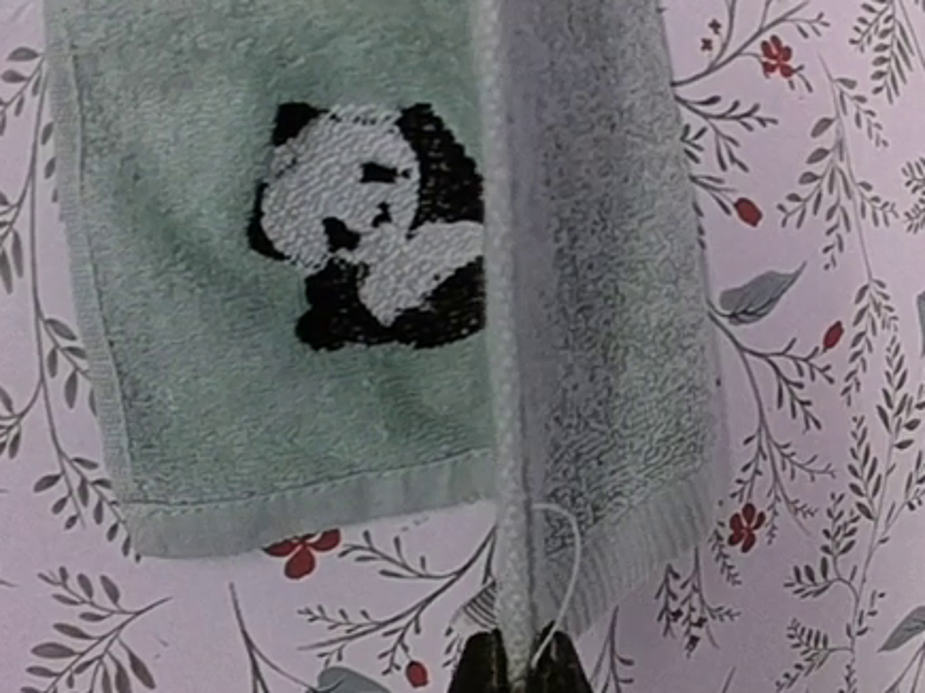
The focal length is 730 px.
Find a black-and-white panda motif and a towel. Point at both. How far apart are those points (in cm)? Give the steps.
Black-and-white panda motif: pixel (368, 200), depth ≈ 15.8 cm
Towel: pixel (388, 258), depth ≈ 16.0 cm
Offset across the image ≈ 1.3 cm
Depth offset = 16.0 − 15.8 = 0.2 cm
Straight-line distance = √(offset across the image² + depth offset²) = √(1.3² + 0.2²) = 1.3 cm
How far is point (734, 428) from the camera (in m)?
0.195
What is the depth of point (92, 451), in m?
0.139
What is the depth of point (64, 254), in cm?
13.5
